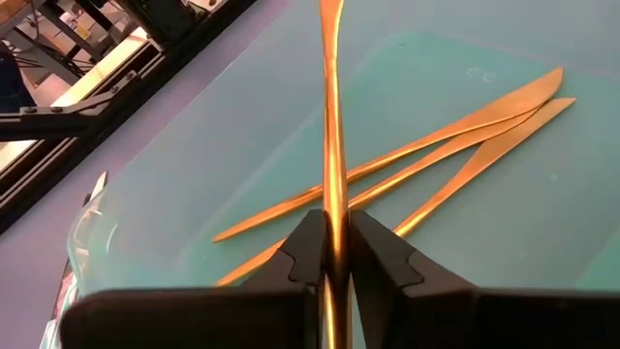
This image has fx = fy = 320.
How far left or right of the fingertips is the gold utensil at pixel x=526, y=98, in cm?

right by 10.3 cm

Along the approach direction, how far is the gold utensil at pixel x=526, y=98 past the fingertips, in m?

0.072 m

